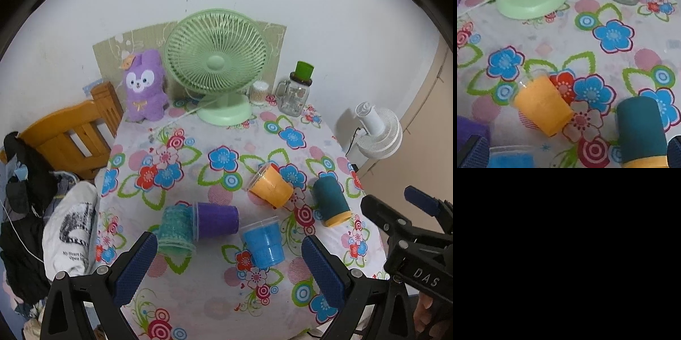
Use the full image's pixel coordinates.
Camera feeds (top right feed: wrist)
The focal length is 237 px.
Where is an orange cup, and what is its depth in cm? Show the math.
Location: (542, 104)
Edge pixels: (528, 120), (560, 93)
Size in pixels = sqrt((560 - 528)**2 + (120 - 93)**2) = 42 px
True size ~ 6.1 cm
Distance = focal length * true size / size in pixels = 237 * 6.1 / 42 = 34.4 cm
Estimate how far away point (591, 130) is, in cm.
35.9
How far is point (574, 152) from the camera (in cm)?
33.9
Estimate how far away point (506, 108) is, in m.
0.38
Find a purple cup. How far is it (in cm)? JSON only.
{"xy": [460, 131], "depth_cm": 29.6}
